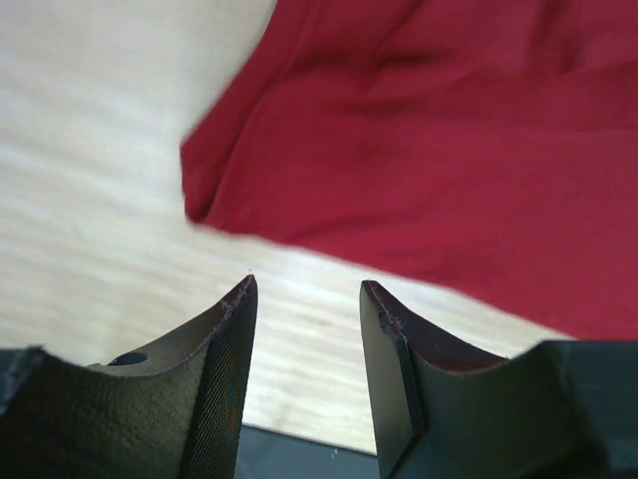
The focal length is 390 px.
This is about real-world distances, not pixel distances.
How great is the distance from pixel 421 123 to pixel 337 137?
0.050 m

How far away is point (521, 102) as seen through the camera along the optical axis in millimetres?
229

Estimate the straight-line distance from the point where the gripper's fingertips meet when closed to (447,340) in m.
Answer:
0.070

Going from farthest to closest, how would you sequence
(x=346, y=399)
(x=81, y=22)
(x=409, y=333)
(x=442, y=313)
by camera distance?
(x=346, y=399) > (x=442, y=313) > (x=81, y=22) > (x=409, y=333)

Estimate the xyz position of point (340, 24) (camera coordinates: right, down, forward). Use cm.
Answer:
(1.1, -11.8, 21.1)

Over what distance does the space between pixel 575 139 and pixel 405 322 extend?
0.210 metres

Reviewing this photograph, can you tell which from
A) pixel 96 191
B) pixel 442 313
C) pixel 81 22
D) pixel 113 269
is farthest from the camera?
pixel 442 313

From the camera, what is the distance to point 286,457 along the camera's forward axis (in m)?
0.332

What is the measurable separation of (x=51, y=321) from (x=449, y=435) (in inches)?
11.94

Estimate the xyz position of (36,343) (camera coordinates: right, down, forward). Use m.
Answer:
(-0.207, 0.075, 0.283)

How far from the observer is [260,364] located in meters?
0.296

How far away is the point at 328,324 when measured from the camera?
0.932 ft

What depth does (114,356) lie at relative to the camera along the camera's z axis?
28.9 cm

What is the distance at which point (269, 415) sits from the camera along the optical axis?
1.037 ft

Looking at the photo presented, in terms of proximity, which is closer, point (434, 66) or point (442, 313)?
point (434, 66)

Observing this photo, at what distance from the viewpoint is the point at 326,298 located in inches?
10.87

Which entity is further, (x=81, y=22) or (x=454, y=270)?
(x=454, y=270)

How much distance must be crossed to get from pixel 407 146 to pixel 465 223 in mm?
65

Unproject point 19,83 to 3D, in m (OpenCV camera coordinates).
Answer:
(-0.169, -0.089, 0.218)

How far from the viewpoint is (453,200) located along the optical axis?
0.250 metres

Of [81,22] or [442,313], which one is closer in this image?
[81,22]

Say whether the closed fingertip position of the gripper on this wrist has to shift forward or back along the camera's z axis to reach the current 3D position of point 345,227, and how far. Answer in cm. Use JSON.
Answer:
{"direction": "forward", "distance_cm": 10.6}

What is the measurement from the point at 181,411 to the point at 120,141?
0.696 ft

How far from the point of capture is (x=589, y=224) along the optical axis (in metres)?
0.258

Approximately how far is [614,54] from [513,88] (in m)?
0.056

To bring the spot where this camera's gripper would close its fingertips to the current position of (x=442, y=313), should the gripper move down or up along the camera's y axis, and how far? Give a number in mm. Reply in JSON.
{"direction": "down", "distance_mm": 34}

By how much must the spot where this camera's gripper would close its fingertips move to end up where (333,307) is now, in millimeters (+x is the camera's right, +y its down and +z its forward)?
(13, 29, 130)
